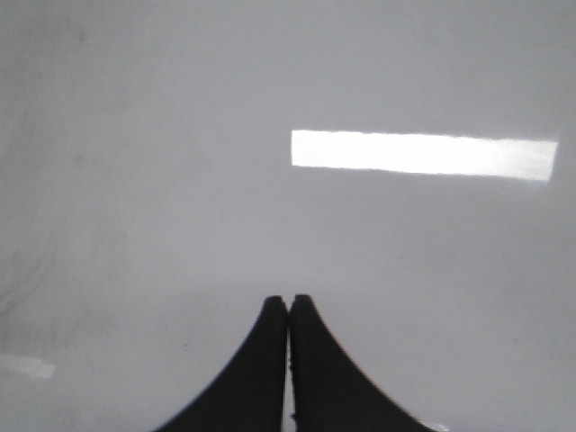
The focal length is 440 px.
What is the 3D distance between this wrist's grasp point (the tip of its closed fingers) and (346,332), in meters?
0.077

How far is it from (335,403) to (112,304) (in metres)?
0.164

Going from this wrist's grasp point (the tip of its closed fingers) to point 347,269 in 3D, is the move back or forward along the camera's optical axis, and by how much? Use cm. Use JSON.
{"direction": "forward", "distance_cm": 7.9}

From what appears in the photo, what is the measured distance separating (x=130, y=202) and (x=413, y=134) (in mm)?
143

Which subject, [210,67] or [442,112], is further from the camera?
[210,67]

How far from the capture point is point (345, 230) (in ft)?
0.664

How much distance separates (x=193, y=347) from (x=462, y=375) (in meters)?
0.112

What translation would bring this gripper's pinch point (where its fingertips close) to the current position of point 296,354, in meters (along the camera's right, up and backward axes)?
(0.000, 0.004, 0.033)

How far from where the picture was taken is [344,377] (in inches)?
2.95

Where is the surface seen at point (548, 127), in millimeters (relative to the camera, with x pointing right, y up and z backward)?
(120, 37, -207)

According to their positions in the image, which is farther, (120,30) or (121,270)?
(120,30)

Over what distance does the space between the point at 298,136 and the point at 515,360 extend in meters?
0.137

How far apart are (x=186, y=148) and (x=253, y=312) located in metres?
0.091

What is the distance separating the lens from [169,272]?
0.206 m

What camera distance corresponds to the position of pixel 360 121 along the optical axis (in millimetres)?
221

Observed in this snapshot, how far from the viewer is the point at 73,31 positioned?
264 millimetres

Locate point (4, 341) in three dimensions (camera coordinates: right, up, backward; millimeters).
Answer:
(-132, -62, -204)

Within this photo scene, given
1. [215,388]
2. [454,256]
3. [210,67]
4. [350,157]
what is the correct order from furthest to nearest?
[210,67], [350,157], [454,256], [215,388]

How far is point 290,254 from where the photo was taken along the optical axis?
20.2cm

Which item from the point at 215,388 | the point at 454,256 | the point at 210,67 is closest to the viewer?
the point at 215,388

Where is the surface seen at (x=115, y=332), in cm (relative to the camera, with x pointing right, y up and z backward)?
(-7.9, -5.7, -20.0)

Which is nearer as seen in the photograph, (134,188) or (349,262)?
(349,262)

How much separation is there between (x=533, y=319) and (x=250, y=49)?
0.190m

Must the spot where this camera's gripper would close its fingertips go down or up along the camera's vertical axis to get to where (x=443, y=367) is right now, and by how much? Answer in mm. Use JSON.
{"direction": "down", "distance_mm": 33}

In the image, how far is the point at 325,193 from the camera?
0.689 feet

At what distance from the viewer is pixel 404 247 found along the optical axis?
19.6 centimetres

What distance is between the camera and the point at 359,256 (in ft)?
0.649
